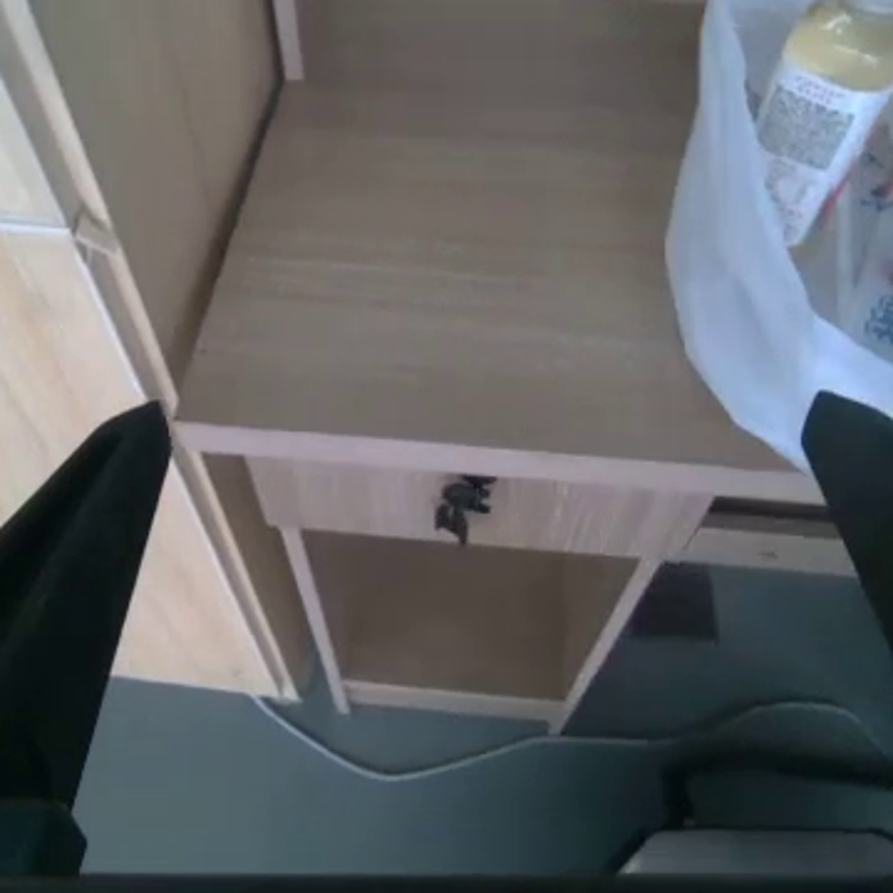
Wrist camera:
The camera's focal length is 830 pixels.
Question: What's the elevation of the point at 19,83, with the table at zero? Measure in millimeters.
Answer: 183 mm

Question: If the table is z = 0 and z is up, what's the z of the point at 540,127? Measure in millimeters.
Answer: 0 mm

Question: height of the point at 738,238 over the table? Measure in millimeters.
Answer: 97 mm

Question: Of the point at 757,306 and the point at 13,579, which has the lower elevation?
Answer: the point at 757,306

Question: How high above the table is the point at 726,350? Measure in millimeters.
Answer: 53 mm

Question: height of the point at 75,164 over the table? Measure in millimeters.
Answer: 136 mm

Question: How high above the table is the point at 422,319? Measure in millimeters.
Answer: 0 mm

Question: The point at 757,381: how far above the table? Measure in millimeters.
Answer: 55 mm

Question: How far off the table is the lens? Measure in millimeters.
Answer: 383 mm

